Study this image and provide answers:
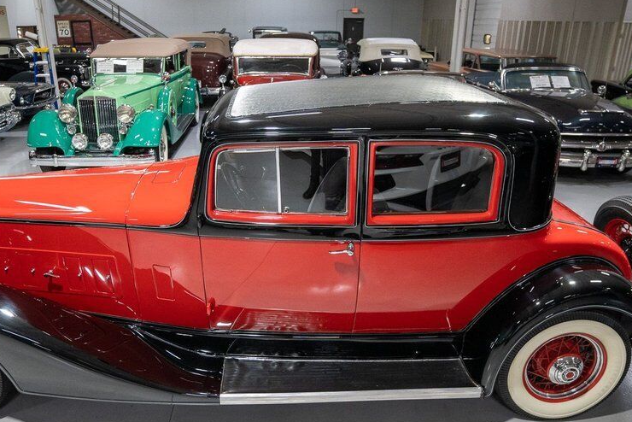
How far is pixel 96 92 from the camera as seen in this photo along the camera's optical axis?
6.58m

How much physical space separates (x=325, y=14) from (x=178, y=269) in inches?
850

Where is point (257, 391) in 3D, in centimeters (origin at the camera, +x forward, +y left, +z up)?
(230, 29, -86)

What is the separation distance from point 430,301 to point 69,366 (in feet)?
5.97

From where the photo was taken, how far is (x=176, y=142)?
8024 millimetres

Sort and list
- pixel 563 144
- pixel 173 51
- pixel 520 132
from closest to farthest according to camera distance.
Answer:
1. pixel 520 132
2. pixel 563 144
3. pixel 173 51

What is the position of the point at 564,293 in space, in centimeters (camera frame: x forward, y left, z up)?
(239, -117, -39)

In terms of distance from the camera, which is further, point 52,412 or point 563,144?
point 563,144

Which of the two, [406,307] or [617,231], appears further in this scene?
[617,231]

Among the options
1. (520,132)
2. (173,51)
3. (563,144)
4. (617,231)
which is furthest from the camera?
(173,51)

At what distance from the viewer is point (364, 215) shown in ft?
7.63

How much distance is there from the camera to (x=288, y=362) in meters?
2.51

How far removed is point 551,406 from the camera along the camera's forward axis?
8.76ft

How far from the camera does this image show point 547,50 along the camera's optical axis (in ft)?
45.2

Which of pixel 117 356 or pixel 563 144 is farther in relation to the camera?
pixel 563 144

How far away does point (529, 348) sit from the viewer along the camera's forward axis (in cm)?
251

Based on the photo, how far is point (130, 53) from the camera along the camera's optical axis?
26.0 feet

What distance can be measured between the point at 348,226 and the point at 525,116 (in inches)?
38.9

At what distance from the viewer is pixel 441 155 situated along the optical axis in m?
2.36

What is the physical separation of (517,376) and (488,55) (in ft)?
29.4

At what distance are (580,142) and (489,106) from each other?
15.9 feet

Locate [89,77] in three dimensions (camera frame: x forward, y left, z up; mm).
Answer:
(8125, 3968, 2330)

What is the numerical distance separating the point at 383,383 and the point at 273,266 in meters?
0.79
